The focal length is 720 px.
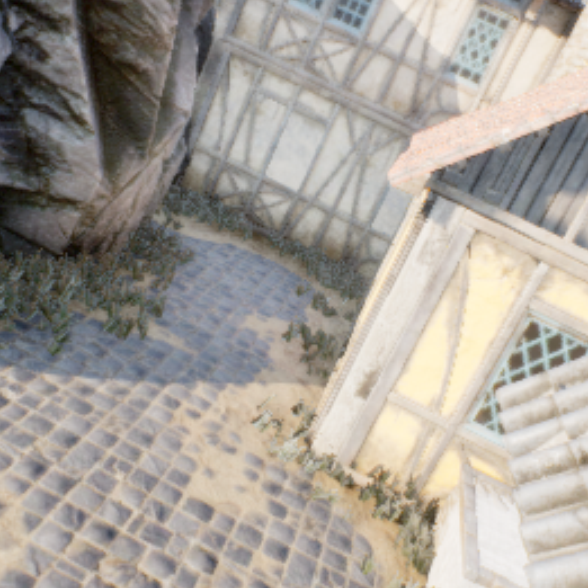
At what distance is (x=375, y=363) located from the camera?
7067 mm

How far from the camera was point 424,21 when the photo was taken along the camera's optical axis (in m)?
12.0

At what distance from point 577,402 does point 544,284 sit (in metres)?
4.32

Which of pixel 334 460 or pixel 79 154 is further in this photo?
pixel 79 154

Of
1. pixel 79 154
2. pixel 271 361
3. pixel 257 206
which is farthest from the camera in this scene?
pixel 257 206

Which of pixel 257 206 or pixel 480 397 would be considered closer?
pixel 480 397

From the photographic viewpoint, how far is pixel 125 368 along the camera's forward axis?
24.8 ft

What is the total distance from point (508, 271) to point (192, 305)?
451cm

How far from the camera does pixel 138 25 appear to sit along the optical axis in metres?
8.17

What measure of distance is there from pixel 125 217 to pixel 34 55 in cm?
255

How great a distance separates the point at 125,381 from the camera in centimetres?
734

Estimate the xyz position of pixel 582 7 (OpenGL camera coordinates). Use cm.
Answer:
(452, 450, -1093)

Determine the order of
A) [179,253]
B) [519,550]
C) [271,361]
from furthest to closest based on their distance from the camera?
[179,253] → [271,361] → [519,550]

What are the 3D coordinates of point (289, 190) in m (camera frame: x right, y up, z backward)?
(-0.07, 1.96, -13.26)

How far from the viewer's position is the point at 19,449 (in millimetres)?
5865

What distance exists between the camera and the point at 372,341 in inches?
276

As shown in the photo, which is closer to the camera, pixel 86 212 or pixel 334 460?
pixel 334 460

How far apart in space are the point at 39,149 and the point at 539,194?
211 inches

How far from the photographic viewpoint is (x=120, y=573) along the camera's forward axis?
520 cm

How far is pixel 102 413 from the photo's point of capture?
6.73 metres

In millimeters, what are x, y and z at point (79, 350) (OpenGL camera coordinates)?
(-2194, -554, -7510)

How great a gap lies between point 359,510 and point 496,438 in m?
1.49

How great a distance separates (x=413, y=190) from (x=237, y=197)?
25.1 ft
